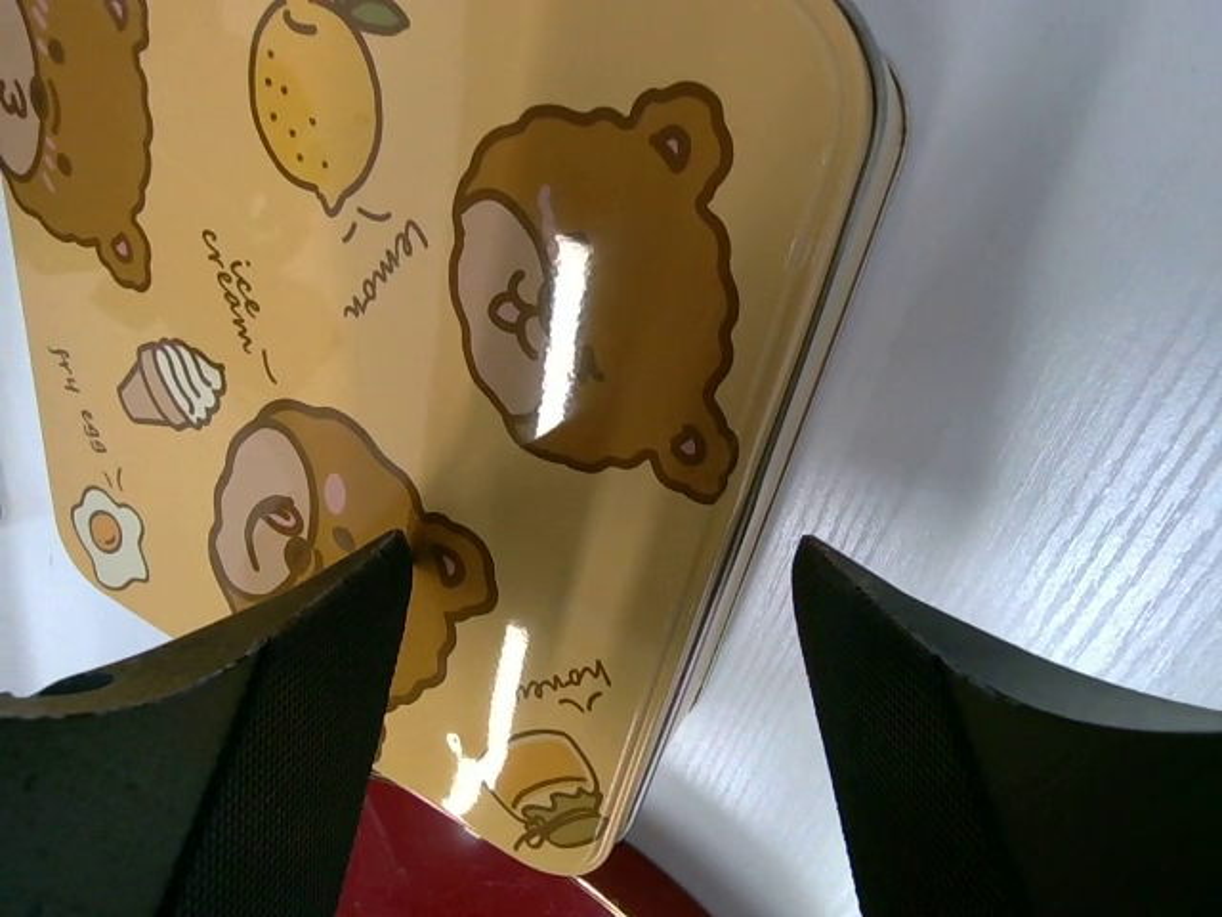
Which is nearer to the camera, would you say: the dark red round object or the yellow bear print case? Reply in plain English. The yellow bear print case is closer.
